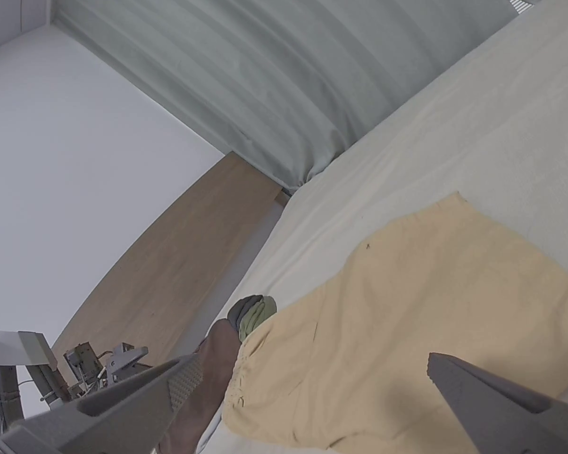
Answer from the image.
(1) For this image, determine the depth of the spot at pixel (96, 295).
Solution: It's about 0.833 metres away.
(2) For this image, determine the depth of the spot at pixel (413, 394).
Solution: It's about 0.141 metres away.
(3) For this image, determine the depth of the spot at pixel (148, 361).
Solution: It's about 0.805 metres away.
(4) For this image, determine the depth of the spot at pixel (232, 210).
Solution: It's about 1.287 metres away.
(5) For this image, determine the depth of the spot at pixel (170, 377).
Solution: It's about 0.072 metres away.
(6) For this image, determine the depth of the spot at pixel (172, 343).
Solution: It's about 0.879 metres away.
